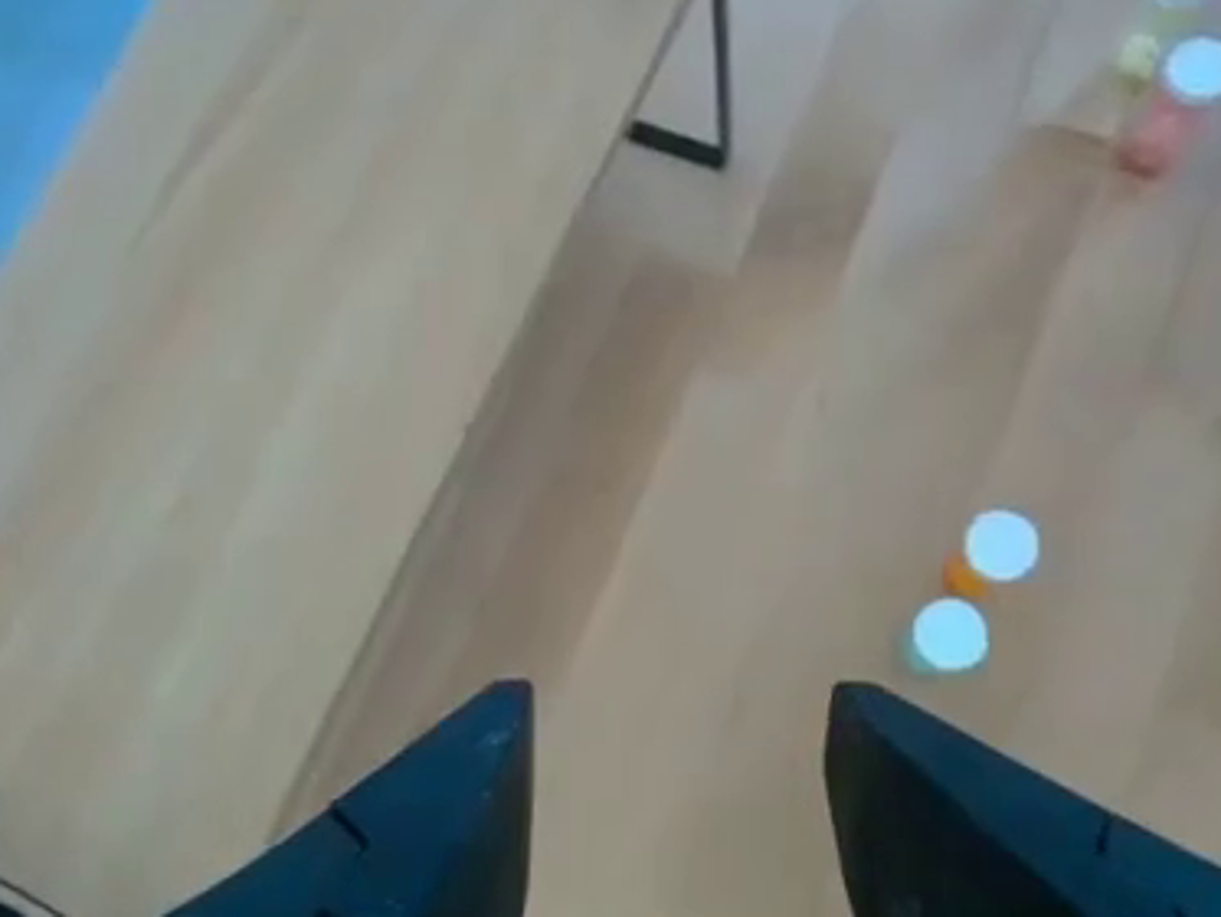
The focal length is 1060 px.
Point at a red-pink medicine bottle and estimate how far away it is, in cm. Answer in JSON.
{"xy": [1199, 73], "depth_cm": 43.3}
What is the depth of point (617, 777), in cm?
47.0
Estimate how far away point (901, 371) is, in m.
0.489
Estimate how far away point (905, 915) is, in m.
0.082
